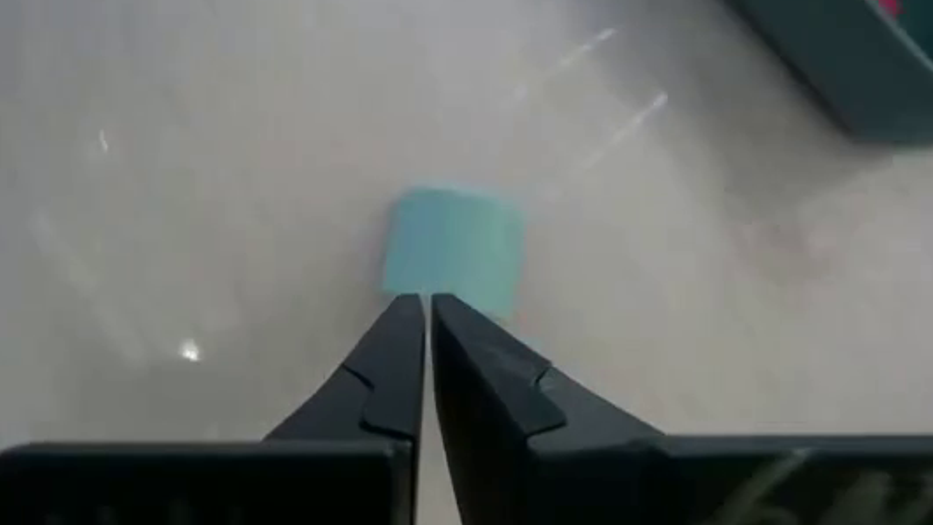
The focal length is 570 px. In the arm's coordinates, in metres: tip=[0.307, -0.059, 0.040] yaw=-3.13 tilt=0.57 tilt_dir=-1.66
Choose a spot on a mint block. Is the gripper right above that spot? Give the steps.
Mint block: at (454, 244)
Where the gripper would land: (407, 330)
Gap right in the image ≈ 0.011 m
Gap up in the image ≈ 0.024 m
Image right, in the arm's axes = (cos(yaw), sin(yaw)) = (cos(-3.13), sin(-3.13)) = (-1.000, -0.012)
Image up, in the arm's axes = (-sin(yaw), cos(yaw)) = (0.012, -1.000)
Move = gap right × image right + gap up × image up = 0.011 × (-1.000, -0.012) + 0.024 × (0.012, -1.000) = (-0.011, -0.024) m
Goal = tip + move = (0.307, -0.059) + (-0.011, -0.024) = (0.296, -0.083) m
Distance to move = √((-0.011)² + (-0.024)²) = 0.026 m
Lined up (within 0.02 m)? 0.026 ≥ 0.02, so no
